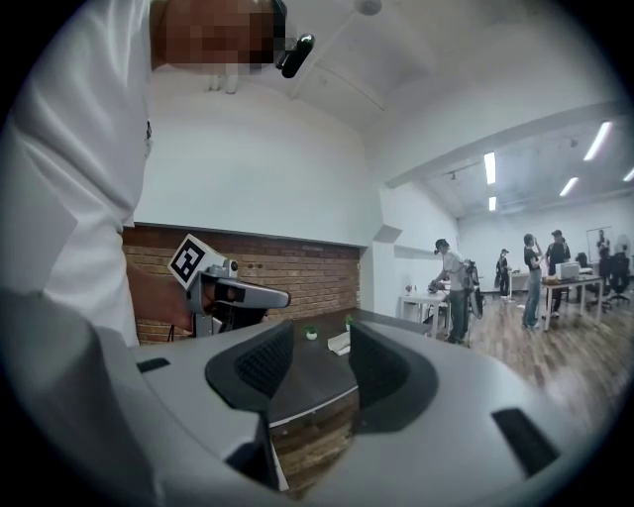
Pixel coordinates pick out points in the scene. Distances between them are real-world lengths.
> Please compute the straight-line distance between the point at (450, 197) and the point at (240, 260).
I'd say 477.9 cm.
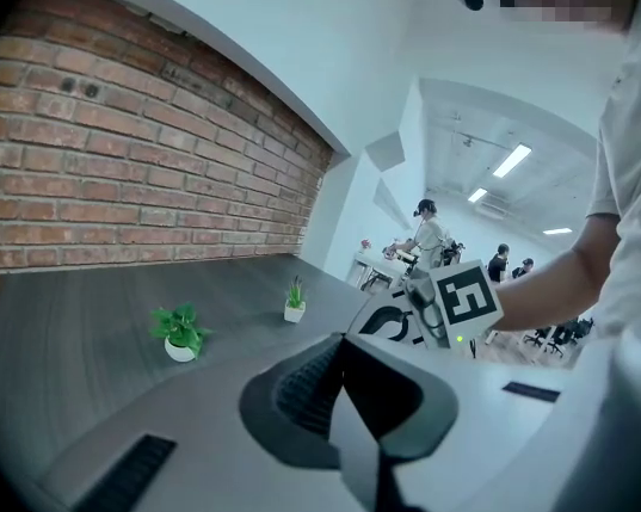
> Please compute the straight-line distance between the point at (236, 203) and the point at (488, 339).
I'd say 365.0 cm.
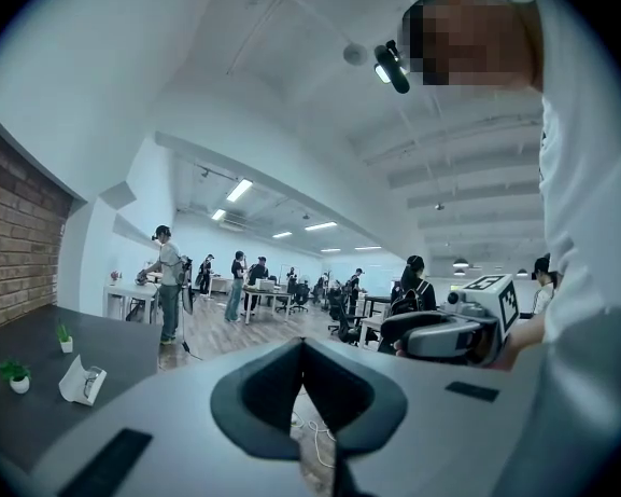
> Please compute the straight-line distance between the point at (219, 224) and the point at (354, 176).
I'd say 427.3 cm.
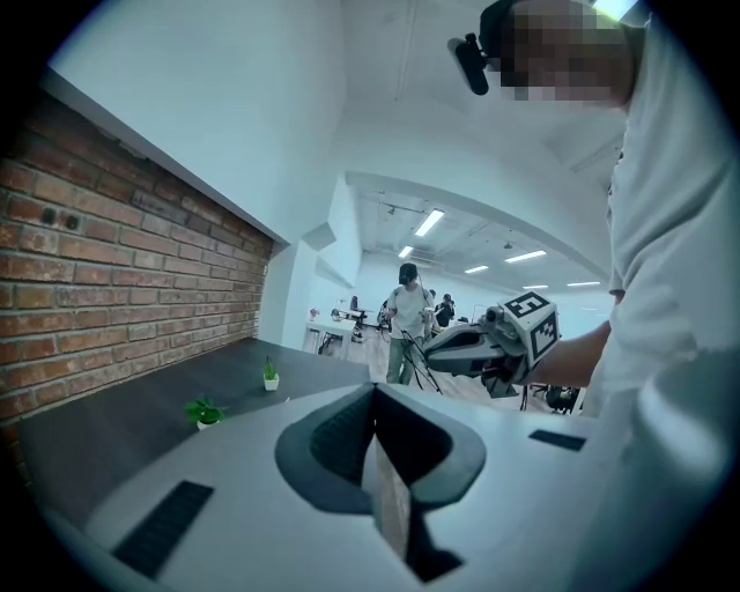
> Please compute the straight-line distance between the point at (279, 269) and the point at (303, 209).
I'd say 44.0 cm.
